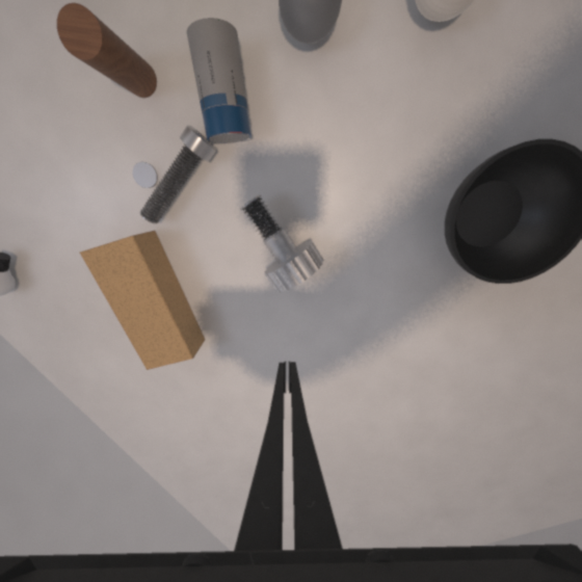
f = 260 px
<question>Which has the larger depth value, the coin at pixel column 144, row 175 or the battery at pixel column 219, row 80?
A. the battery
B. the coin</question>
<answer>B. the coin</answer>
<question>I'd like to know how much farther the point at column 548, row 352 is than the box at pixel column 146, row 298 from where the camera is.
A. 5.1 centimeters
B. 2.7 centimeters</question>
<answer>A. 5.1 centimeters</answer>
<question>Depth to the cylinder at pixel column 104, row 50, please.
A. 14.3 centimeters
B. 27.1 centimeters</question>
<answer>A. 14.3 centimeters</answer>
<question>At what distance from the camera does the bowl at pixel column 518, row 212 appear?
A. 68.6 centimeters
B. 38.6 centimeters
C. 21.7 centimeters
D. 122.0 centimeters</question>
<answer>C. 21.7 centimeters</answer>
<question>what's the real distance the box at pixel column 146, row 298 to the coin at pixel column 144, row 175
A. 10.3 centimeters
B. 20.6 centimeters</question>
<answer>A. 10.3 centimeters</answer>
<question>how far apart the bowl at pixel column 518, row 212 and the bolt at pixel column 283, row 249
A. 31.1 centimeters
B. 20.1 centimeters
C. 48.1 centimeters
D. 13.0 centimeters</question>
<answer>B. 20.1 centimeters</answer>
<question>Kindly provide the distance between the cylinder at pixel column 104, row 50 and the battery at pixel column 219, row 80.
A. 9.6 centimeters
B. 6.2 centimeters</question>
<answer>B. 6.2 centimeters</answer>
<question>how far between the point at column 423, row 152 and the point at column 201, row 429
A. 71.9 centimeters
B. 19.0 centimeters
C. 36.9 centimeters
D. 139.8 centimeters</question>
<answer>C. 36.9 centimeters</answer>
